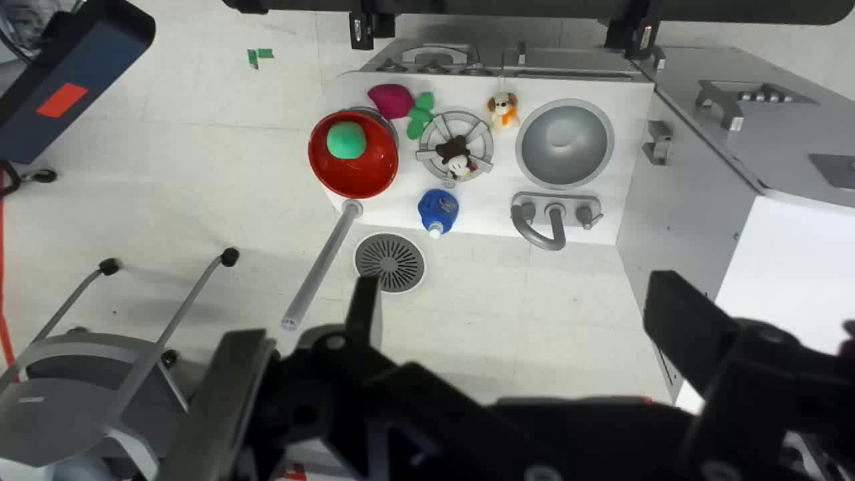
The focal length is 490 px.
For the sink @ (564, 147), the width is 15.2 cm.
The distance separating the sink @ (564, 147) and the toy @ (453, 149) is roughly 19.6 cm.
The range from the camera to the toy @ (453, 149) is 86.4 cm.
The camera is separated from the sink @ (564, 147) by 86.5 cm.
